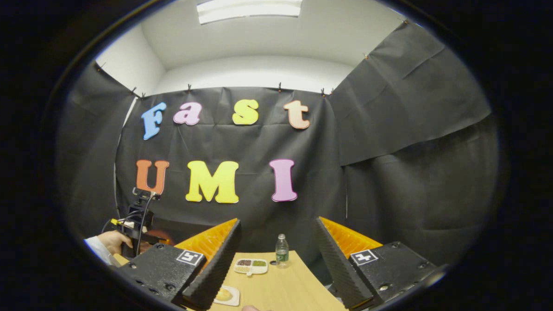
- the spot at pixel <220, 92> depth from viewpoint: 44.6 inches
- the spot at pixel <201, 107> depth value: 41.1 inches
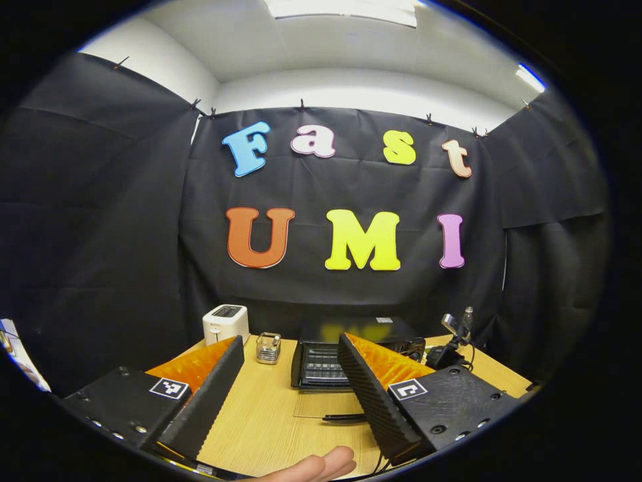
- the spot at pixel <323, 361> depth from viewpoint: 21.1 inches
- the spot at pixel <187, 301> depth value: 31.4 inches
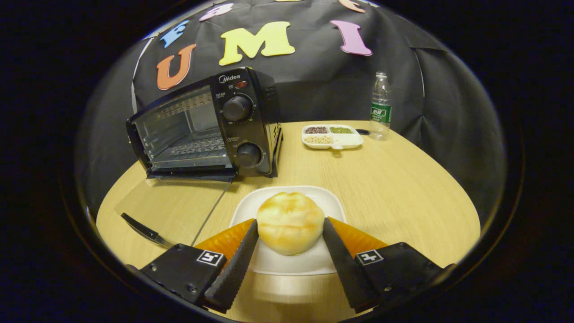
- the spot at pixel <353, 188> depth from viewpoint: 8.5 inches
- the spot at pixel <182, 213> depth value: 7.8 inches
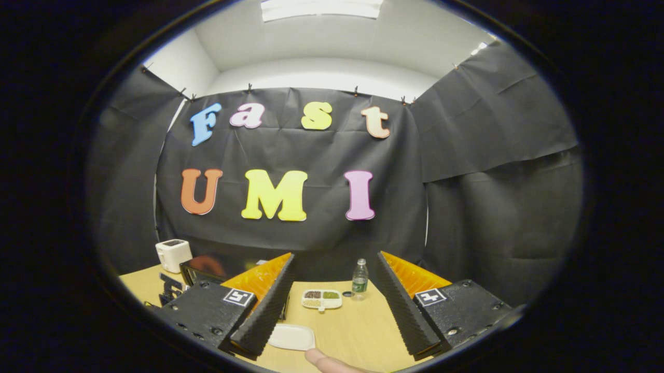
- the spot at pixel <261, 278> depth from viewpoint: 3.8 inches
- the spot at pixel <355, 181> depth value: 36.8 inches
